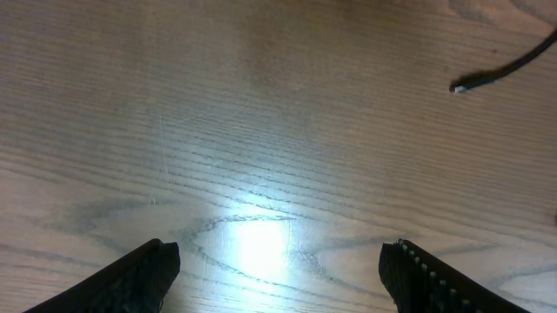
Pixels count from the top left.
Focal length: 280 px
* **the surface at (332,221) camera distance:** 0.251 metres
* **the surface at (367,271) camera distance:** 0.271 metres
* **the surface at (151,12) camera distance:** 0.192 metres
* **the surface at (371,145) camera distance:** 0.231 metres
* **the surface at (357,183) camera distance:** 0.241 metres
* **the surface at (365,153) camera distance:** 0.233 metres
